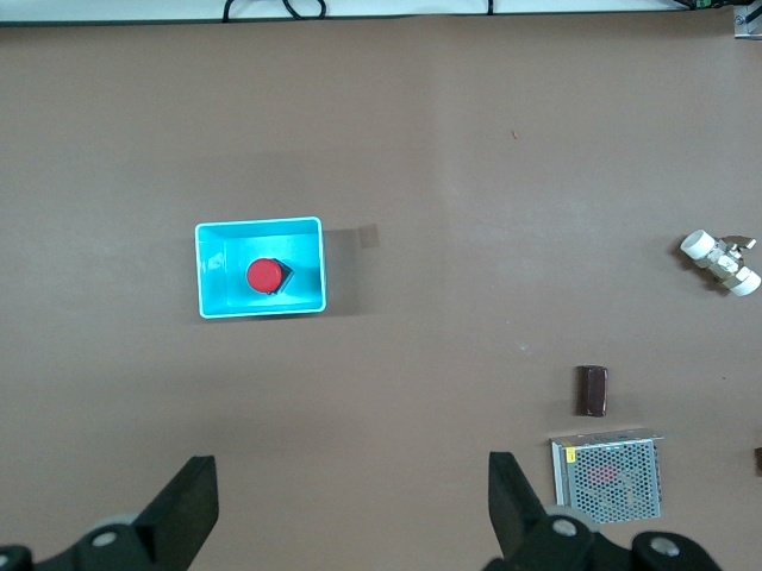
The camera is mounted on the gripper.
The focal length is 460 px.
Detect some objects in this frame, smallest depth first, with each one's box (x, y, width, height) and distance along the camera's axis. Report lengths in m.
- red push button: [246, 258, 37, 36], 0.518 m
- metal valve: [680, 230, 82, 66], 0.571 m
- metal power supply: [551, 428, 112, 95], 0.578 m
- dark brown block: [577, 365, 31, 53], 0.581 m
- blue plastic tray: [195, 217, 131, 102], 0.595 m

